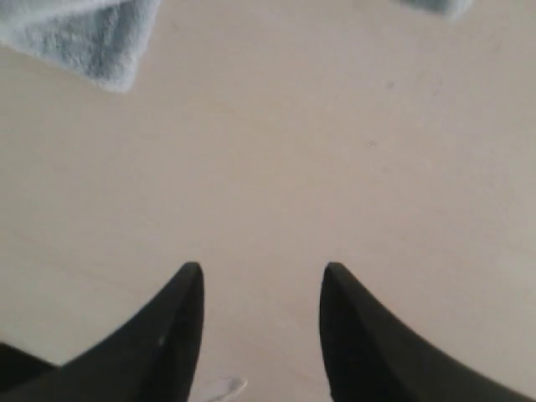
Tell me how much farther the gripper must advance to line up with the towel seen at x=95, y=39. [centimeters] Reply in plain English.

The towel seen at x=95, y=39 lies ahead of the gripper tips, along the gripper axis, by 13 cm.

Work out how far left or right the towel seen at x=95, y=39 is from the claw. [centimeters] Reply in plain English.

The left/right gap between the gripper fingers and the towel seen at x=95, y=39 measures 9 cm left.

